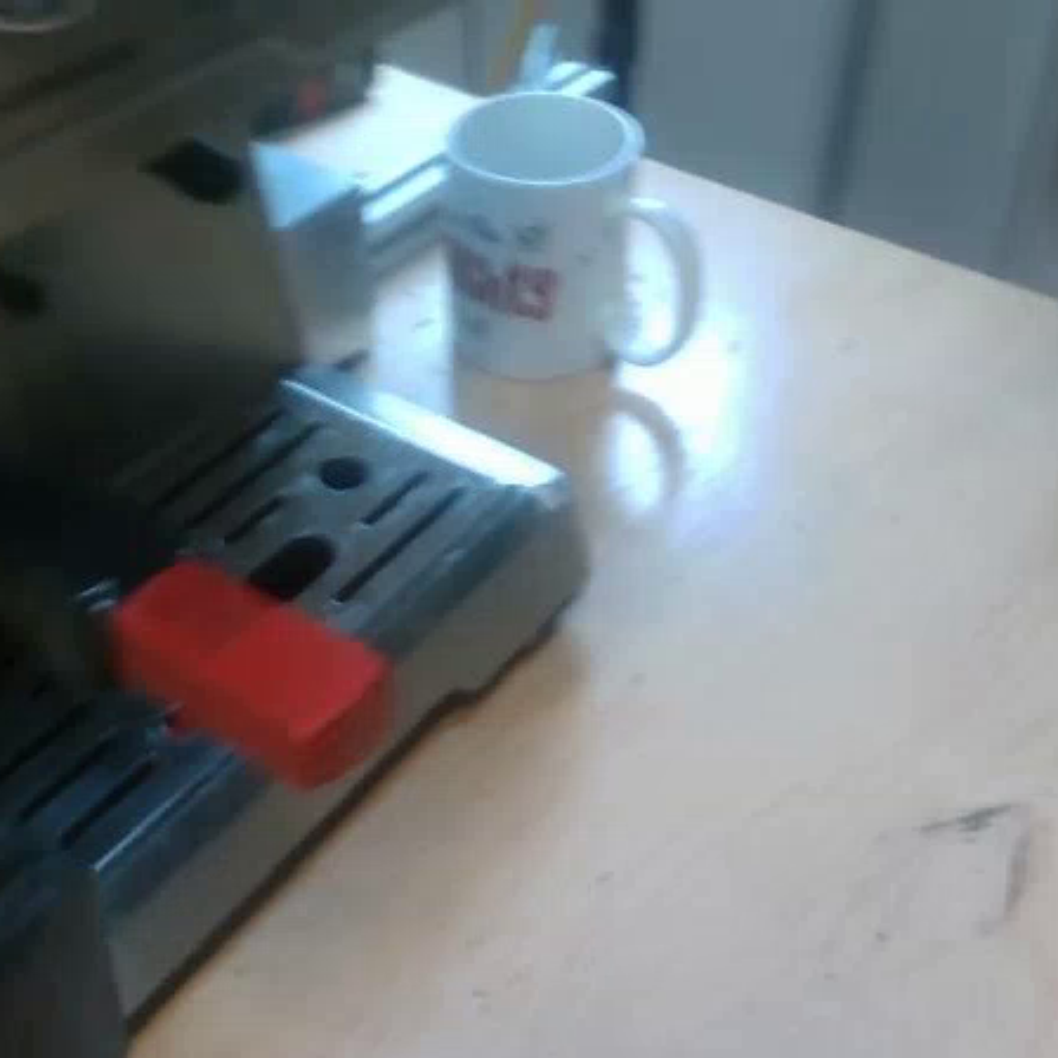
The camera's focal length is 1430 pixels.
For a narrow frame that holds only half the photo, right or left, which half should go in so the part of the espresso machine at pixel (145, 579) is excluded?
Right

Would you be wrong to say the espresso machine at pixel (145, 579) is in neither the centre nor the left of the picture?
Yes

